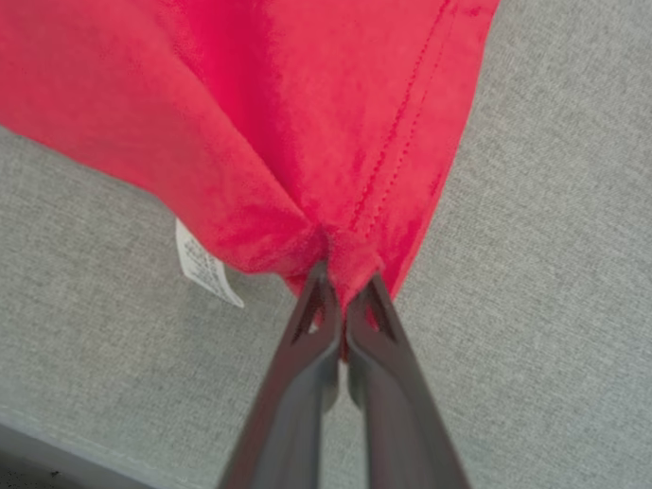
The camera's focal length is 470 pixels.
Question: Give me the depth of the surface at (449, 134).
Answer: 16.3 cm.

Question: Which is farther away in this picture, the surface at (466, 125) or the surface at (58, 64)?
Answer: The surface at (466, 125).

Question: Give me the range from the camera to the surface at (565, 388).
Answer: 18.6 cm.

